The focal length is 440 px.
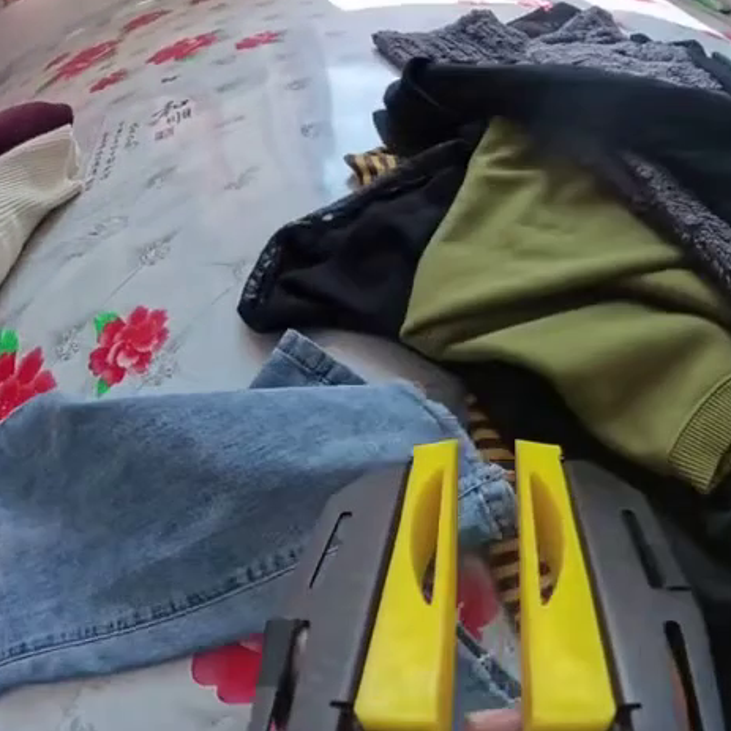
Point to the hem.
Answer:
(487, 504)

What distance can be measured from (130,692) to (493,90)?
0.562 m

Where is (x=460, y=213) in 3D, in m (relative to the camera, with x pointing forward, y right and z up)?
(0.330, 0.068, 0.117)

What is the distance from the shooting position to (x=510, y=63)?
35.8 cm

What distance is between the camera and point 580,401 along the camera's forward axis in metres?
0.233

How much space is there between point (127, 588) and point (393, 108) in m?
0.512

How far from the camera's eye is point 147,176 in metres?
0.536

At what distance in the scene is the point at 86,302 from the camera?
43.1 cm

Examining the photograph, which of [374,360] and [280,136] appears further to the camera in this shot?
[280,136]

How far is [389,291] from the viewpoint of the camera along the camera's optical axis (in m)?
0.333

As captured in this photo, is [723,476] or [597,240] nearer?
[723,476]

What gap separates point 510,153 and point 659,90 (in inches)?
5.30

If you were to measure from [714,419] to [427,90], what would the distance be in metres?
0.394

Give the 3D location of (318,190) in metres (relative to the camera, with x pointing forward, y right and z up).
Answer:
(0.465, -0.054, 0.185)

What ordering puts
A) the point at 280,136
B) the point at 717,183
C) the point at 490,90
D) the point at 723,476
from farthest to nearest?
the point at 280,136, the point at 490,90, the point at 717,183, the point at 723,476

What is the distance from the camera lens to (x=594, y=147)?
0.322 meters

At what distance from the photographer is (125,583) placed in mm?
263

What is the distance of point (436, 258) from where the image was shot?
314mm
